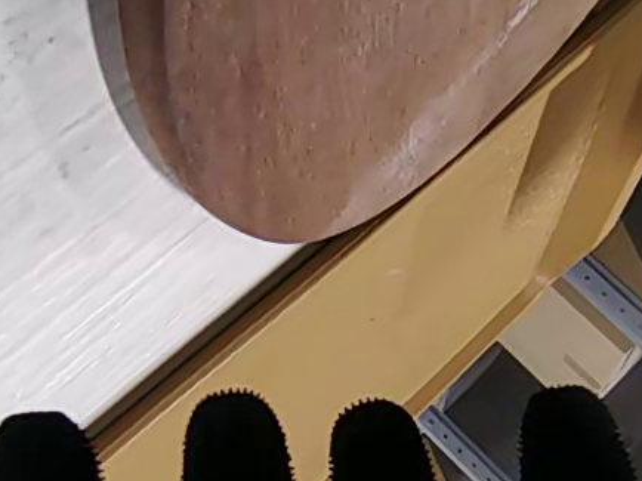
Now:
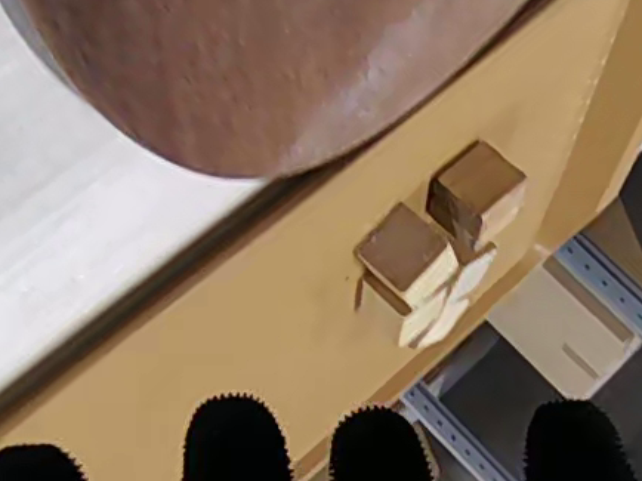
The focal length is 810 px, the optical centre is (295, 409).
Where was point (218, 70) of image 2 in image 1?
[290, 151]
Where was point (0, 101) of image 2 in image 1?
[105, 188]
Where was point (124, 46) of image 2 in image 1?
[218, 139]
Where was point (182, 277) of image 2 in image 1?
[237, 329]
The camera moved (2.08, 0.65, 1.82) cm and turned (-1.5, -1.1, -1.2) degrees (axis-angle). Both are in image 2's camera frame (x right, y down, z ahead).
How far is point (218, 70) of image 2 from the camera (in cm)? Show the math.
Same point in image 1: (290, 151)
Lens distortion: small
With the camera's turn undone = (290, 151) rotated by (1.5, 1.1, 1.2) degrees = (311, 128)
Shift in x = 311 - 218 = 93 px
Pixels from centre = 311 - 295 = 16 px
Depth = (focal length × move right - pixels from centre × move ahead) / shift = (810 × 2.08 - 16 × 1.82) / 93 = (1684.8 - 29.12) / 93 = 1655.68 / 93 = 17.8 cm
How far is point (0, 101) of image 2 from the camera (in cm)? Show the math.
Same point in image 1: (105, 188)
Lens distortion: small
With the camera's turn undone = (105, 188) rotated by (1.5, 1.1, 1.2) degrees = (125, 162)
Shift in x = 125 - 0 = 125 px
Pixels from centre = 125 - 295 = -170 px
Depth = (focal length × move right - pixels from centre × move ahead) / shift = (810 × 2.08 - (-170) × 1.82) / 125 = (1684.8 - (-309.4)) / 125 = 1994.2 / 125 = 16.0 cm
